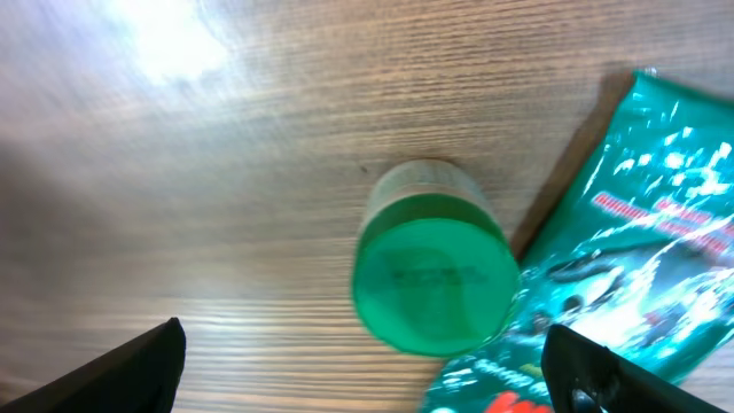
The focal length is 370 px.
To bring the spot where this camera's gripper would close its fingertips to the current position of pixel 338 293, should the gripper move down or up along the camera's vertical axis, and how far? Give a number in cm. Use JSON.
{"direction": "down", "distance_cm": 2.4}

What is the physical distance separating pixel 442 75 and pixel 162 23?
0.495 ft

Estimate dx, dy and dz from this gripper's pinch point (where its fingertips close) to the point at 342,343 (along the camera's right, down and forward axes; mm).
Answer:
(-15, 64, 170)

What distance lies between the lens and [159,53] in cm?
20.3

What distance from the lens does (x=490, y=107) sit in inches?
7.64

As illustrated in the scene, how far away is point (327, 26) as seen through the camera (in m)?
0.188

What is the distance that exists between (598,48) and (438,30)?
0.077 meters

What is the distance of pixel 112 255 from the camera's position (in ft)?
0.846

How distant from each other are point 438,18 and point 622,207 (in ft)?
0.442

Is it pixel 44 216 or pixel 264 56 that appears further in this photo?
pixel 44 216

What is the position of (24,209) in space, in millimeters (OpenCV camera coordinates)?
(-232, 3, 252)

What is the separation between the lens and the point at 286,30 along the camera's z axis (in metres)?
0.191

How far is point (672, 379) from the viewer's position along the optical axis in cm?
22.9

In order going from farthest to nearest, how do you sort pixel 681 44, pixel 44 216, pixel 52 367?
pixel 52 367, pixel 44 216, pixel 681 44

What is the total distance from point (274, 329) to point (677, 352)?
25.5cm

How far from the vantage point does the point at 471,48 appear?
0.184 m

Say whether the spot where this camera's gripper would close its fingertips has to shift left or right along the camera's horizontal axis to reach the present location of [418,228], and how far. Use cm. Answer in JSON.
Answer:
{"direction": "right", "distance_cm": 1.9}

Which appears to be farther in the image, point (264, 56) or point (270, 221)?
point (270, 221)

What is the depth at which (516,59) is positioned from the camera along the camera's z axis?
7.25 inches

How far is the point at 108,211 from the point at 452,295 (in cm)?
23.1

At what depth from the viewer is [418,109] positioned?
7.82 inches

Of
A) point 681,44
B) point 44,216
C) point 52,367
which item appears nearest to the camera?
point 681,44

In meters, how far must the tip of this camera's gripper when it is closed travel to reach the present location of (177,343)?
0.046

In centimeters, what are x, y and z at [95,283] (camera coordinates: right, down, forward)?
(-19.6, 5.8, 27.0)

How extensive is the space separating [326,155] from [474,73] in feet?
0.295

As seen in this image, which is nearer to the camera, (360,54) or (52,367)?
(360,54)

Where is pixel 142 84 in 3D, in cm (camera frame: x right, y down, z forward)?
(-12.6, -6.9, 21.0)
